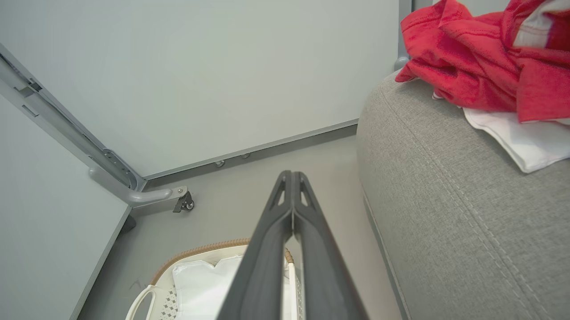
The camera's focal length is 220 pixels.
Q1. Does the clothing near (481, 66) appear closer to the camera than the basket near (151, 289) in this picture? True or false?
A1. True.

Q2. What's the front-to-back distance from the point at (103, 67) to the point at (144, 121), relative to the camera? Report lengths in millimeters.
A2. 115

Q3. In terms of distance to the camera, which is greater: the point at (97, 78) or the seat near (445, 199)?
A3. point at (97, 78)

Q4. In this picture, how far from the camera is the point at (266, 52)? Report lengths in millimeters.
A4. 554

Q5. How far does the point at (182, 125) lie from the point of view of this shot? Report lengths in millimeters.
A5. 684

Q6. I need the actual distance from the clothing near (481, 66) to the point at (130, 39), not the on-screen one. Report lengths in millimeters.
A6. 669

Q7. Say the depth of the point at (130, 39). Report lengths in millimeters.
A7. 511

